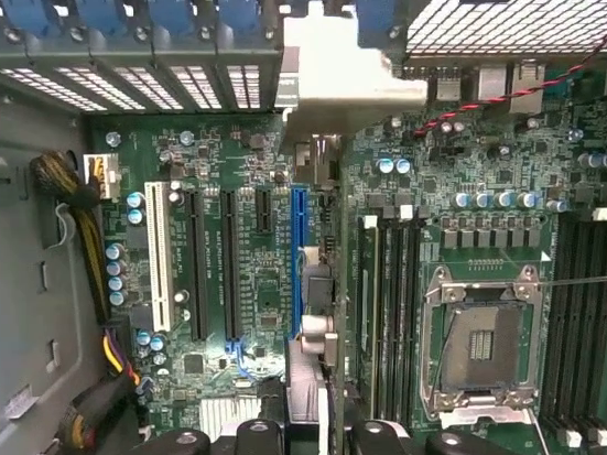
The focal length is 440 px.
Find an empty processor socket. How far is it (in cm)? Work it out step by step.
Pixel: (483, 344)
Endpoints: (481, 281), (481, 416)
Apparent size = 416 - 281 = 135 px
Physical size ~ 8.7 cm
Depth = focal length * physical size / apparent size = 440 * 8.7 / 135 = 28.4 cm
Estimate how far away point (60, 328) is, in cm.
21.5
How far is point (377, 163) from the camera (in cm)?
25.3
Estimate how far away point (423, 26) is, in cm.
17.4
